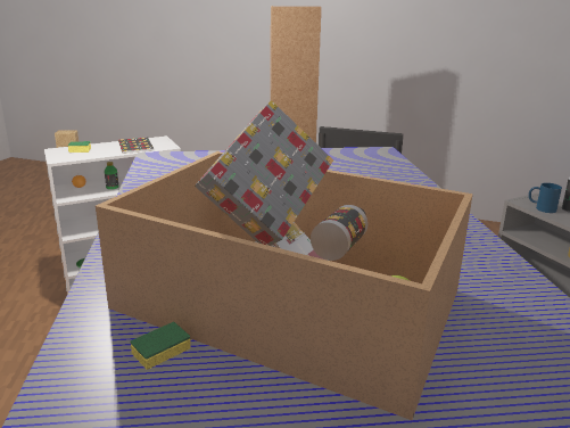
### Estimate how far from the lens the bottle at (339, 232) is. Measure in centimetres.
~84.3 cm

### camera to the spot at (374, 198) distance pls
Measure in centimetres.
~108.9 cm

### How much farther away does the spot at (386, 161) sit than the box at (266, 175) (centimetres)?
~102.0 cm

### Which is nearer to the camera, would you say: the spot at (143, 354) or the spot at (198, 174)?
The spot at (143, 354)

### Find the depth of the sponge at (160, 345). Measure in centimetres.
~86.4 cm

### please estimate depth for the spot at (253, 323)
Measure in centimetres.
~84.2 cm

